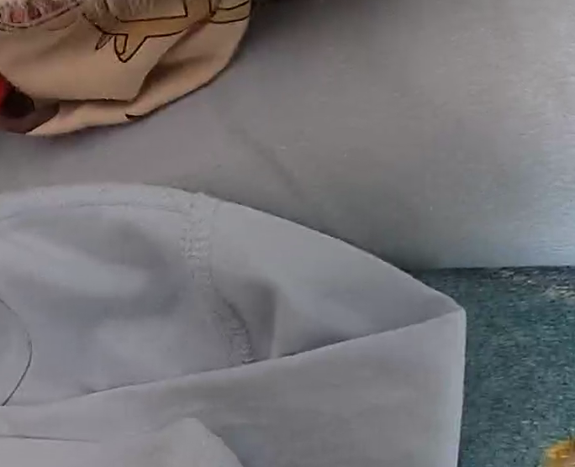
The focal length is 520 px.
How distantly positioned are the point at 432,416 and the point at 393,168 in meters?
0.054

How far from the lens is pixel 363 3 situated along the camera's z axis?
0.399ft

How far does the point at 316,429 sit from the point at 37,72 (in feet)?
0.365

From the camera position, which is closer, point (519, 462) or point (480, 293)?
point (519, 462)

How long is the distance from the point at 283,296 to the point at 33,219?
0.071 m

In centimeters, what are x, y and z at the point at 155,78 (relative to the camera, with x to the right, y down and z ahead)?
(-3.1, -4.1, 12.5)

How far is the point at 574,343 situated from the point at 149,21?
0.127 meters

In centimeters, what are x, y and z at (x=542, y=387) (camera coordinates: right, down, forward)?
(6.5, 3.3, 11.4)

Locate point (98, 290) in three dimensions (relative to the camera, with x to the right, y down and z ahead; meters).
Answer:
(-0.050, 0.014, 0.131)

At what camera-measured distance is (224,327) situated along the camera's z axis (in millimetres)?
125

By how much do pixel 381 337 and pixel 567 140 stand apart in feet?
0.205

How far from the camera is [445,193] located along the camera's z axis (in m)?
0.114

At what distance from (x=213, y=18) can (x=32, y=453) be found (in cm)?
13.2

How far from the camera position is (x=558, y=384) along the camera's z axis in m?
0.113

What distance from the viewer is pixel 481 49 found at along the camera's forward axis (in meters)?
0.109

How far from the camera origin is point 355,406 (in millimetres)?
106

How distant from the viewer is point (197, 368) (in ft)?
0.418

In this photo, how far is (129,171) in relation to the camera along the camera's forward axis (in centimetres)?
13.0

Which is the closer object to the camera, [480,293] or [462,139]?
[462,139]

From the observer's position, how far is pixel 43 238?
12.7 cm

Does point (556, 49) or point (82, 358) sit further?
point (82, 358)
